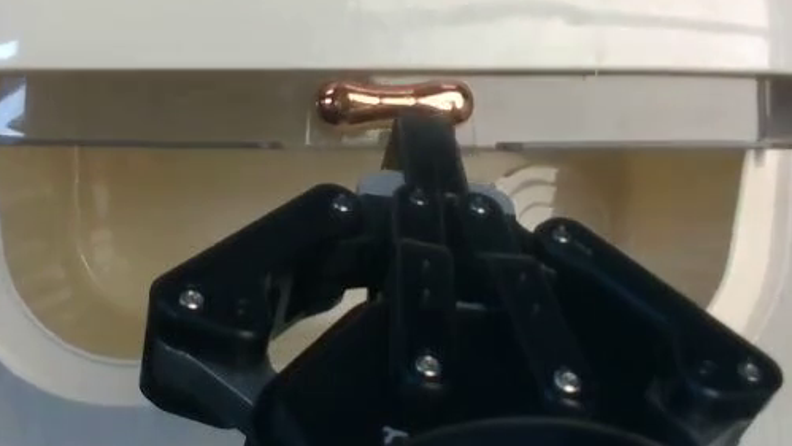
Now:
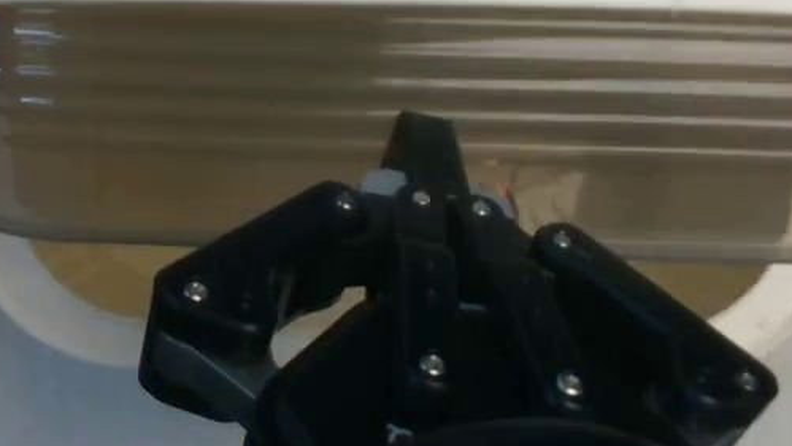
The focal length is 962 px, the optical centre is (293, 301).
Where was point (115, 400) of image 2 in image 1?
[102, 445]
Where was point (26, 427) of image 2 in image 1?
out of view
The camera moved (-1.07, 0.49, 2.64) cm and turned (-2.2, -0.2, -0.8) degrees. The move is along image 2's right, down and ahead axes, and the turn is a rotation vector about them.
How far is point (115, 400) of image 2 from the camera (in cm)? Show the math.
In image 1: (102, 445)
Lens distortion: small
With the camera's turn undone = (102, 445) rotated by (2.2, 0.2, 0.8) degrees = (105, 405)
Shift in x = 105 - 115 = -10 px
Pixels from centre = 105 - 293 = -188 px
Depth = (focal length * move right - pixels from centre * move ahead) / shift = (962 * (-1.07) - (-188) * 2.64) / (-10) = (-1029.34 - (-496.32)) / (-10) = -533.02 / (-10) = 53.3 cm
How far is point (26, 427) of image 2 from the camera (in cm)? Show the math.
In image 1: out of view, so can't triangulate
Estimated depth ≈ 54.4 cm
